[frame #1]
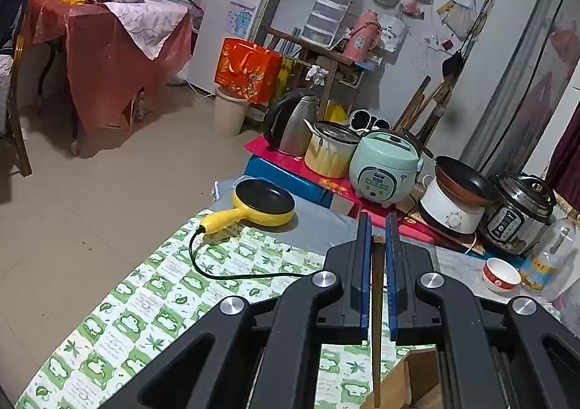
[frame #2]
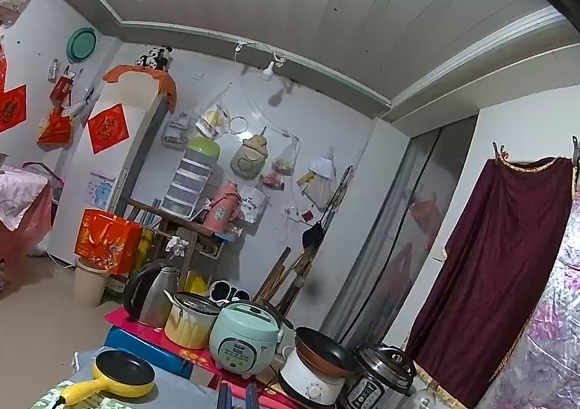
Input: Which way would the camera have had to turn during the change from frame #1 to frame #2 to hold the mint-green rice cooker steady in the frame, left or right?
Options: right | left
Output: left
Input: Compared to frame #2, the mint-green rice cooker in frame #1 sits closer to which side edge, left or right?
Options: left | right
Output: right
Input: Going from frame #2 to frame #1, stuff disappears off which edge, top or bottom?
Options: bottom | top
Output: top
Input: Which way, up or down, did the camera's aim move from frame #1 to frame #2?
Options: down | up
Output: up
